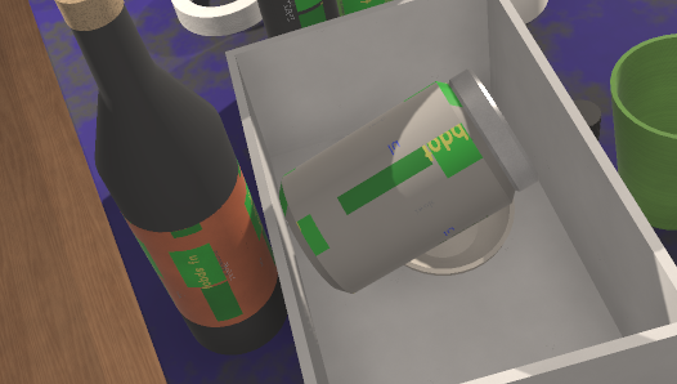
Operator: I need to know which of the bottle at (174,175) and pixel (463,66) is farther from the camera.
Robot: pixel (463,66)
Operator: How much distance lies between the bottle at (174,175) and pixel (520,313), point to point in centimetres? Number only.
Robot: 26.1
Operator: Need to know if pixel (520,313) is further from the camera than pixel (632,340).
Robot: yes
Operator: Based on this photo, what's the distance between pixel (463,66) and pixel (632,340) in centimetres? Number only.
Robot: 30.1
